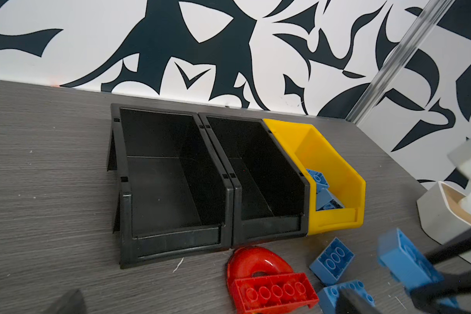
Query: If someone wants the gripper to touch the blue brick at x=412, y=270, which way, left or right, should they move it in the camera's view?
Result: right
Query: Which side of the image is free of the blue brick at x=412, y=270, left or right?
Result: left
